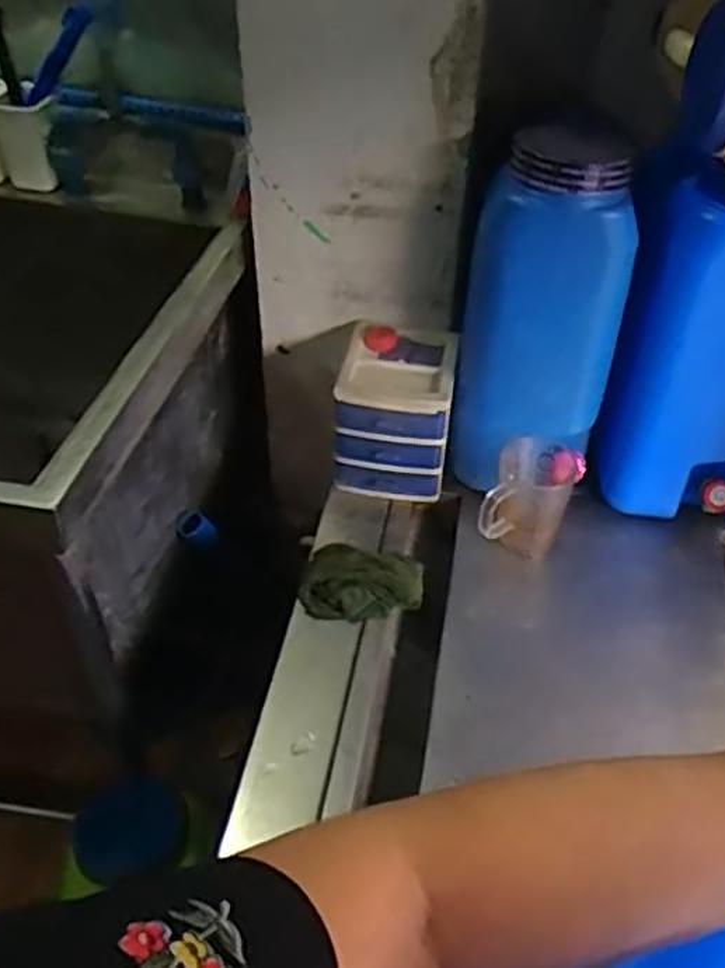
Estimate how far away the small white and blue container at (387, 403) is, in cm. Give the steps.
Endpoints: (391, 326), (391, 499)
Real size ≈ 21.9 cm
Apparent size = 499 - 326 = 173 px
Focal length ≈ 820 px
Distance from the camera = focal length × real size / apparent size = 820 × 21.9 / 173 = 103.8 cm
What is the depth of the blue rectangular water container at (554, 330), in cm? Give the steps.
Endpoints: (559, 123), (485, 491)
Real size ≈ 42.4 cm
Apparent size = √((559 - 485)² + (491 - 123)²) = 375 px
Distance from the camera = focal length × real size / apparent size = 820 × 42.4 / 375 = 92.7 cm
